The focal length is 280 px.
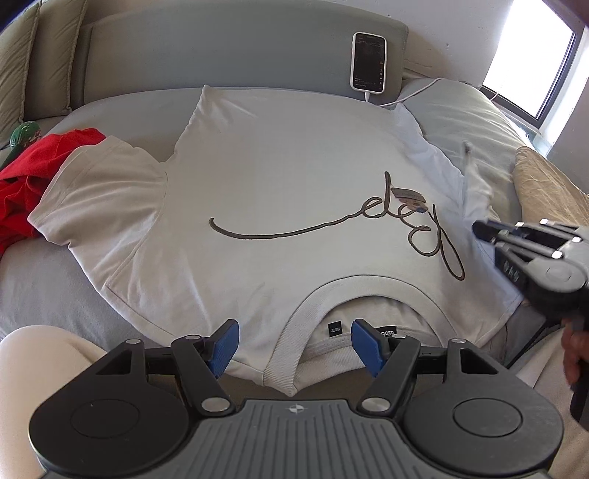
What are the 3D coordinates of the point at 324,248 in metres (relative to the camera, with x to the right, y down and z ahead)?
(0.023, -0.009, 0.238)

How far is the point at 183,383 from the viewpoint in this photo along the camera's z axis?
67mm

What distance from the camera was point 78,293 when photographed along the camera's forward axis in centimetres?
17.6

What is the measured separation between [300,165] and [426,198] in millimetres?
171

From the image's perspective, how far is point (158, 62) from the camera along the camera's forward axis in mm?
491

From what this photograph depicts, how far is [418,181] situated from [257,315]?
30.6 centimetres

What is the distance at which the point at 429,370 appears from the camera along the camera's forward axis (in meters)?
0.085

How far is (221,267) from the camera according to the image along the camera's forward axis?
20.9cm

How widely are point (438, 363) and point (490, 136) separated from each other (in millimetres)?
517

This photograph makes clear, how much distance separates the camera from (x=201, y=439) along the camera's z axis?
0.046 m

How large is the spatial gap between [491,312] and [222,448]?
0.967ft

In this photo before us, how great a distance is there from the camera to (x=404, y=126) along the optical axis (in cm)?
48.2

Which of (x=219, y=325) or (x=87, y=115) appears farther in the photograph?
(x=87, y=115)

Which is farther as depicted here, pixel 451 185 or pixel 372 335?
pixel 451 185

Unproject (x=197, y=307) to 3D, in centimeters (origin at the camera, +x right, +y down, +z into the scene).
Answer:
(-7.3, 3.5, 18.7)

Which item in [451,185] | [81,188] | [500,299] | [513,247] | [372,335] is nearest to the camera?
[372,335]

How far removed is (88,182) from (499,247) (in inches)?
14.58

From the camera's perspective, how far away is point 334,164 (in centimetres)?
35.0

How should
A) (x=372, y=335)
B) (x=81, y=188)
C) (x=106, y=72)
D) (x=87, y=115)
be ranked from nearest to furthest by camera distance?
(x=372, y=335) → (x=81, y=188) → (x=87, y=115) → (x=106, y=72)

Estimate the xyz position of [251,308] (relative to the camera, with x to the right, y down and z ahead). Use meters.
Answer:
(-0.033, 0.036, 0.193)

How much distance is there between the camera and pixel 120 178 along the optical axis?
8.89 inches

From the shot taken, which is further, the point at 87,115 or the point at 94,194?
the point at 87,115

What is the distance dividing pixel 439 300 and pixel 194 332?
20.3 centimetres
